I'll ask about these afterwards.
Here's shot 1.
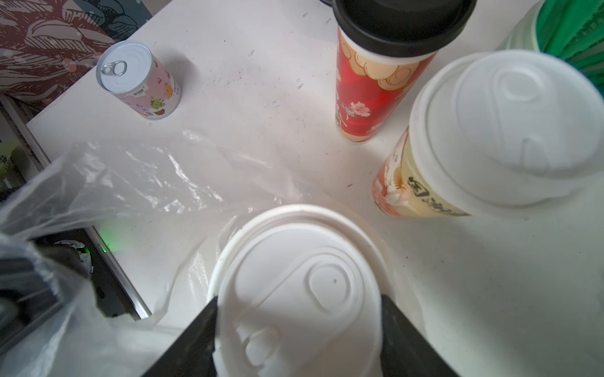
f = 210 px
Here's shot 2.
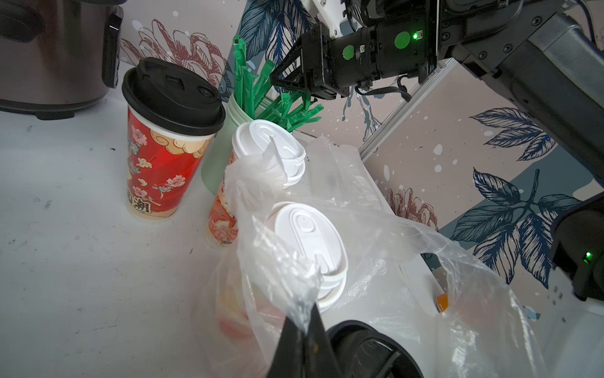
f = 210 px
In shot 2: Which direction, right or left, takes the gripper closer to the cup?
left
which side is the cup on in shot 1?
right
